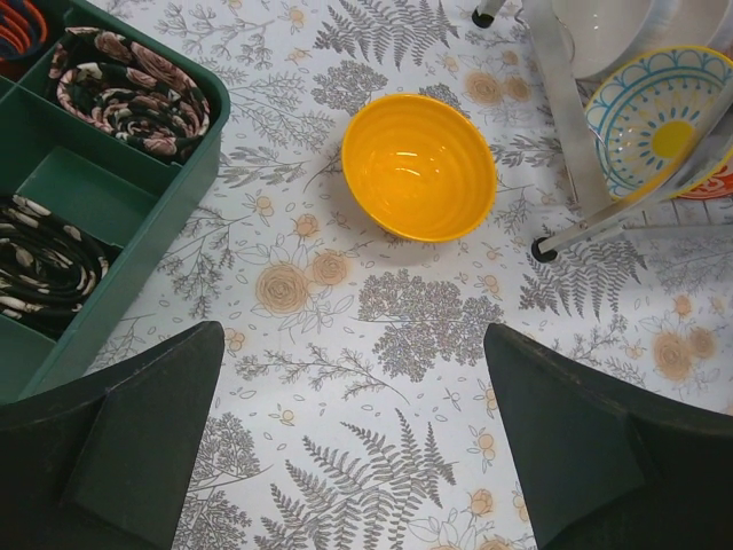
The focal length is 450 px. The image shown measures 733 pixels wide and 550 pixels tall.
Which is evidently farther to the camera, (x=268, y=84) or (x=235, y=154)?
(x=268, y=84)

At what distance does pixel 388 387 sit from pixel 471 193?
17.0cm

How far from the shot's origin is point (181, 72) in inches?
11.04

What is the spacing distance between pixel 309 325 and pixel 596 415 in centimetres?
26.9

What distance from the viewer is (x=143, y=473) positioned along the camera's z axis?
0.316 feet

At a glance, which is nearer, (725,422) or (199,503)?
(725,422)

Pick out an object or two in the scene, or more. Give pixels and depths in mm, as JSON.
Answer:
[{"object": "green compartment tray", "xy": [116, 185], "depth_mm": 328}, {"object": "yellow bowl", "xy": [418, 166], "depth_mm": 385}, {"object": "blue-and-yellow bowl", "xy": [659, 127], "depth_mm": 388}]

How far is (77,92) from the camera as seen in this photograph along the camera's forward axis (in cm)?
27.9

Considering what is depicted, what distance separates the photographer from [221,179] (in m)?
0.353

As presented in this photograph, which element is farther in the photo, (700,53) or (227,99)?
(700,53)

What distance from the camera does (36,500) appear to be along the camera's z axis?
2.55 inches

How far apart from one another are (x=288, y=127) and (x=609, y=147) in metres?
0.292

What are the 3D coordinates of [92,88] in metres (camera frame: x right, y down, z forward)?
(-0.173, -0.124, 0.289)

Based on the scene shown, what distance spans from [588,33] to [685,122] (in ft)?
0.366

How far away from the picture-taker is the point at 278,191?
1.189 ft

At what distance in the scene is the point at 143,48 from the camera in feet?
0.907

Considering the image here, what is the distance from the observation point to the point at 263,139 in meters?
0.371

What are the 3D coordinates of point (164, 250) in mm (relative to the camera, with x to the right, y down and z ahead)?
(-136, -20, 316)
